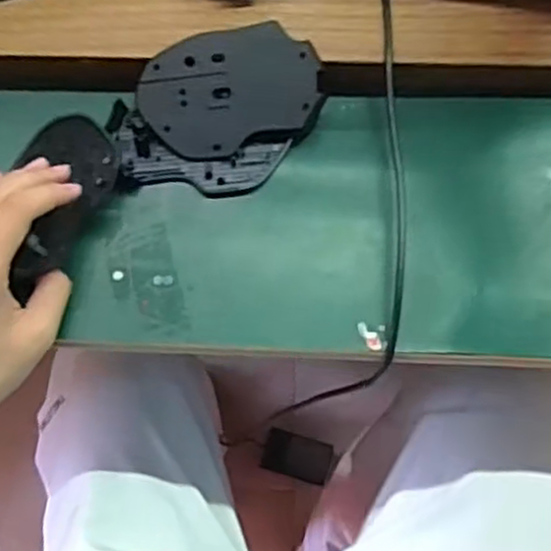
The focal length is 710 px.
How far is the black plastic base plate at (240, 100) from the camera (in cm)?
45.0
